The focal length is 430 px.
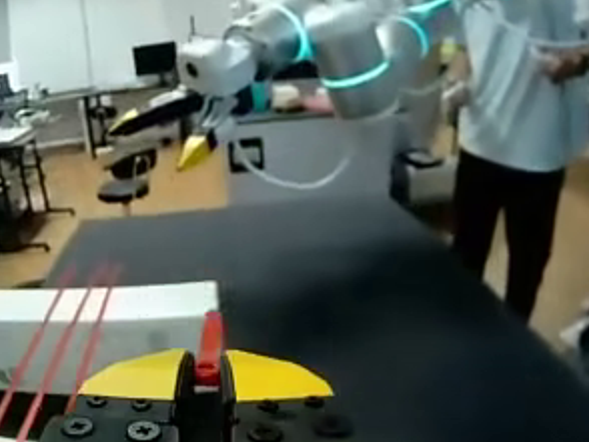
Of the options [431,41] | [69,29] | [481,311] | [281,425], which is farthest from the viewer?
[69,29]

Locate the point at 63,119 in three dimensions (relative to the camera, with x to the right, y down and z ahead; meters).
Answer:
(-2.705, -1.178, 4.361)

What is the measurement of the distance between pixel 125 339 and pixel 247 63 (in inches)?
14.80

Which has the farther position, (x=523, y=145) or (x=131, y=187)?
(x=131, y=187)

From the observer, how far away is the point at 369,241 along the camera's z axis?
755 mm

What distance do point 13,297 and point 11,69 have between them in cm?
521.4

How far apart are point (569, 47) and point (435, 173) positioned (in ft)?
6.045

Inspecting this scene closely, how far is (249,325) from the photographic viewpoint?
0.545 m

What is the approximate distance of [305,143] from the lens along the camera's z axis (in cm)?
189.5

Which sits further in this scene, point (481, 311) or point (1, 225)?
point (1, 225)

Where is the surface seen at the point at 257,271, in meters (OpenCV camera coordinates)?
(-0.058, 0.080, 0.673)

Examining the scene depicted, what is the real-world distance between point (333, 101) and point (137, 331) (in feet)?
1.327

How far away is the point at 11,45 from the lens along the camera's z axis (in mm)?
3975

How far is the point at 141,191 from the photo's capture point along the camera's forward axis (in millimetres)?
2217

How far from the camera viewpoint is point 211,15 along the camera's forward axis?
441.8 centimetres

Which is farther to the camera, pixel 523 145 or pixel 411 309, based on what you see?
pixel 523 145

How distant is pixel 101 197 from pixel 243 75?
1930 millimetres

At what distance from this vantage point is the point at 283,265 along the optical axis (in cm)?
68.8

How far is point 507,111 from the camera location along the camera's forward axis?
0.908m

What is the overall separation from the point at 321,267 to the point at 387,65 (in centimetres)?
32.5

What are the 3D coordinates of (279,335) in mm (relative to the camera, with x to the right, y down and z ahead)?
(-15, 145, 526)

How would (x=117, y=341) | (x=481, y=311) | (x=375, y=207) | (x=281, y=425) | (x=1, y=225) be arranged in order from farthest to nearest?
(x=1, y=225)
(x=375, y=207)
(x=481, y=311)
(x=117, y=341)
(x=281, y=425)

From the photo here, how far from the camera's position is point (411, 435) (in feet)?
1.210
